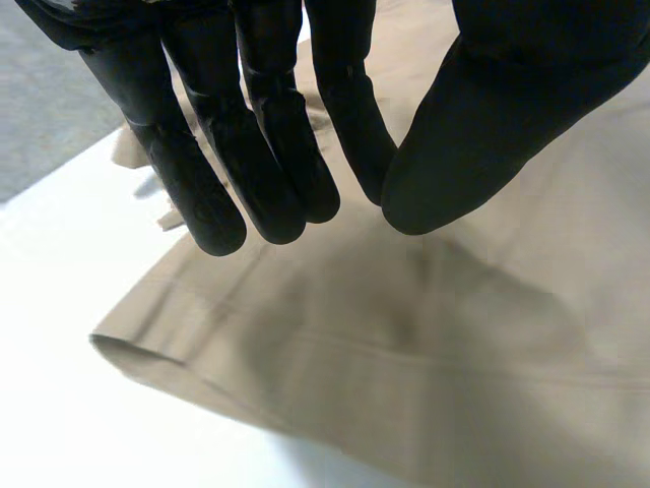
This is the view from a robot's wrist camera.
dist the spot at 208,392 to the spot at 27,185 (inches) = 26.2
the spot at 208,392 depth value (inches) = 6.6
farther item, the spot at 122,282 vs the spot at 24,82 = spot at 24,82
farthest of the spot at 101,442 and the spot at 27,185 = spot at 27,185
